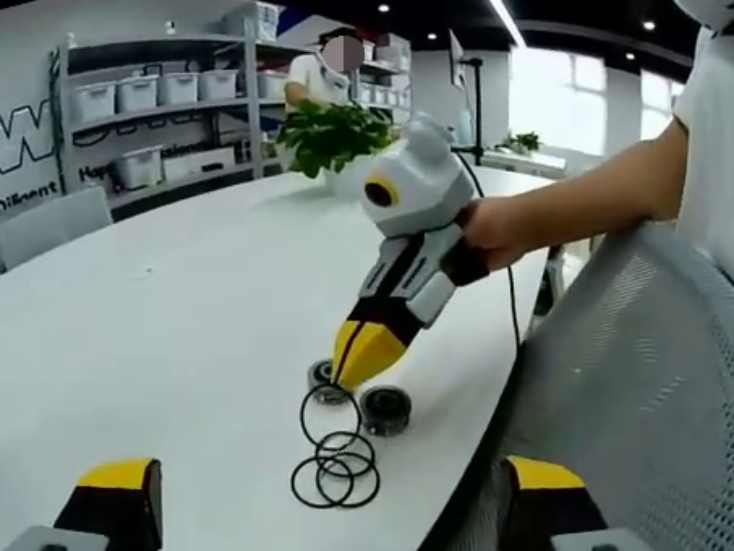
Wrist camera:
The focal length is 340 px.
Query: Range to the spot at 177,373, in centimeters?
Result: The camera is 30.3 centimeters from the spot at 177,373.
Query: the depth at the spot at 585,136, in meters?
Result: The depth is 4.229 meters.
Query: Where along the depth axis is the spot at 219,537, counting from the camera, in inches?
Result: Its depth is about 6.2 inches.
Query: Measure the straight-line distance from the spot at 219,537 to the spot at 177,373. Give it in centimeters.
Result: About 19.1 centimeters.
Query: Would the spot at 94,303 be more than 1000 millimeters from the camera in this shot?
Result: no
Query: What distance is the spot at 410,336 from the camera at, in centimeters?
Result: About 22.0 centimeters from the camera.
